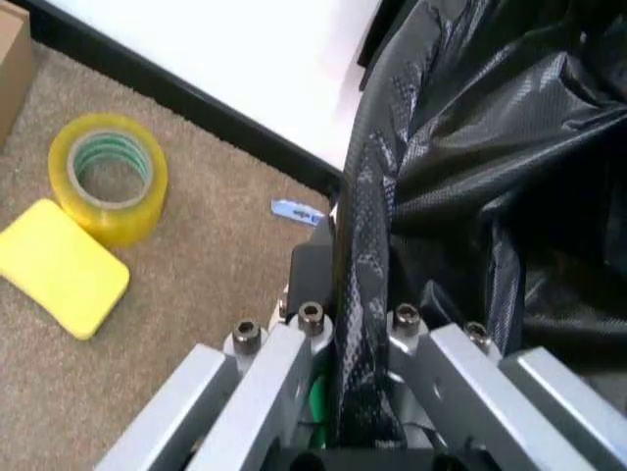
Compute the depth of the point at (39,55) in camera coordinates. [mm] 414
distance camera the point at (529,78)
[mm] 149
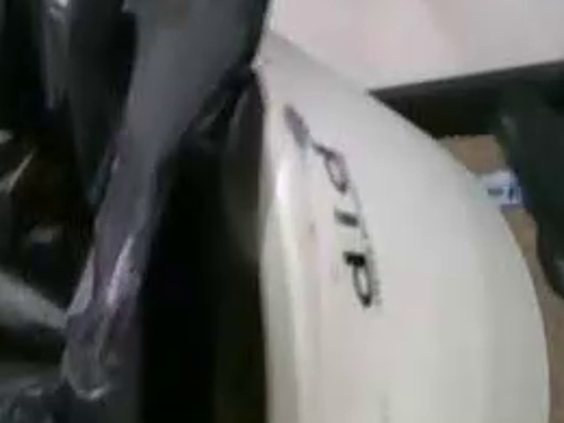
Compute the depth of the point at (471,98) in camera coordinates. [mm] 622
distance camera the point at (359,11)
[mm] 593
